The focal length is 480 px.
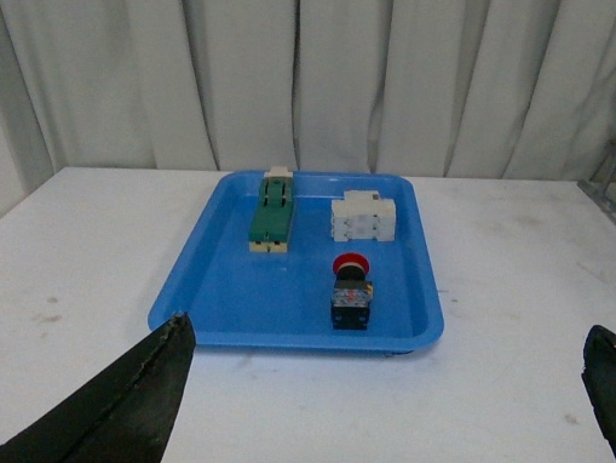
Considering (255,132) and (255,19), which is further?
(255,132)

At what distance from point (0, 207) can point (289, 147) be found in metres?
0.386

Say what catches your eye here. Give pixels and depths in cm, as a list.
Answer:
- tray (229, 310): 48.2 cm

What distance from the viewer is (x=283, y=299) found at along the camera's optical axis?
0.494 metres

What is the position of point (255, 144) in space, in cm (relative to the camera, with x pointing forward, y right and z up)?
(69.0, -7.3, 12.3)

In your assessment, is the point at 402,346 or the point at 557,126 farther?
the point at 557,126

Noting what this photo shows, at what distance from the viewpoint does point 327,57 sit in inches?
24.05

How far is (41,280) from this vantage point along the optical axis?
529 mm

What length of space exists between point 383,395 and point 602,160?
0.509m

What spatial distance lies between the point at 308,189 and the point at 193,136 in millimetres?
179

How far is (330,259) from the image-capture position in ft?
1.803

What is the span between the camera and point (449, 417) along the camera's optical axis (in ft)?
1.236

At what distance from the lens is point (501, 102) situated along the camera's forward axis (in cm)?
63.1

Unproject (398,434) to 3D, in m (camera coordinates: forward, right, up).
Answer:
(0.366, 0.069, -0.154)

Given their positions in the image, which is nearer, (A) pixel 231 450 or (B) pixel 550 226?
(A) pixel 231 450

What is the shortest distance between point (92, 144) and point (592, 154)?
0.722m

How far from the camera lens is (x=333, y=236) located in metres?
0.576

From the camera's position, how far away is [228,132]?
68.3 cm
